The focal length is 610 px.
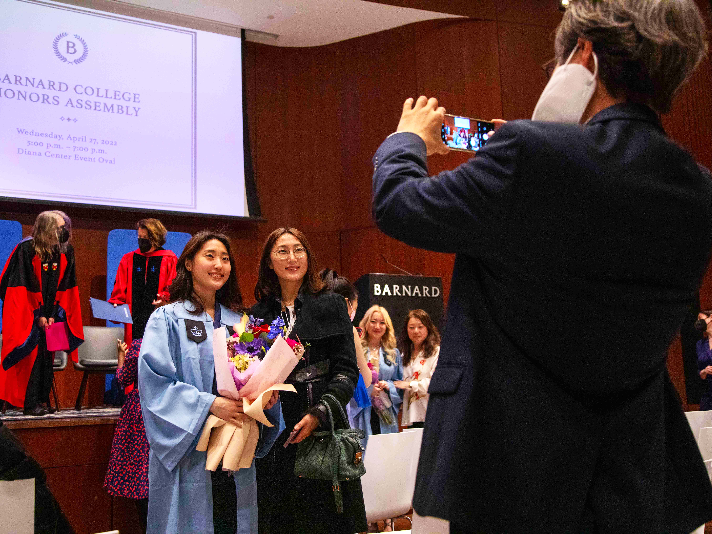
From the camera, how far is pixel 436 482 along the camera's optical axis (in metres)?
0.87

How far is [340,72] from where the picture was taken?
8795 mm

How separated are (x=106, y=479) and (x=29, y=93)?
4648 millimetres

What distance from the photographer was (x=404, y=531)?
2.18 m

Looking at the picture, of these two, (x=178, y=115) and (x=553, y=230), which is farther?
(x=178, y=115)

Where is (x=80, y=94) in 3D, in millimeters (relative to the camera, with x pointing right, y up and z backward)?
(-2997, 1882, -6661)

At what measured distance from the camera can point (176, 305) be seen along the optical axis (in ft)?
8.39

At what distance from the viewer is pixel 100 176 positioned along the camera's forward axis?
22.0 feet

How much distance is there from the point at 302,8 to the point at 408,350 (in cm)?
467

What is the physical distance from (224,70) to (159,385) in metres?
6.15

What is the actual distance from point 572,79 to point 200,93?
7.12 metres

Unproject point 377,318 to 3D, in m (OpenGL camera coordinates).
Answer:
(0.19, -0.46, -5.48)

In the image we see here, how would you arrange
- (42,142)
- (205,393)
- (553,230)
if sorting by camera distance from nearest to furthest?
(553,230) < (205,393) < (42,142)

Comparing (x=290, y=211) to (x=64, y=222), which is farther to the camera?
(x=290, y=211)

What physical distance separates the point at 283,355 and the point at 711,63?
8968 millimetres

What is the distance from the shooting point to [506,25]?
8.29 metres

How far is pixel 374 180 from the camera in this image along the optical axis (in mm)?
1011

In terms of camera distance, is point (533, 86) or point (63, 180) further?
point (533, 86)

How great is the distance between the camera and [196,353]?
246 centimetres

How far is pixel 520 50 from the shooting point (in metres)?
8.28

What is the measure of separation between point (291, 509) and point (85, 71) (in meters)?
5.97

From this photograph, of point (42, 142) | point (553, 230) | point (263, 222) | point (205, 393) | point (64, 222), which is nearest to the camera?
point (553, 230)

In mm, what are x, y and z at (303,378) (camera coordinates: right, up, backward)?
(-217, -459, -2537)
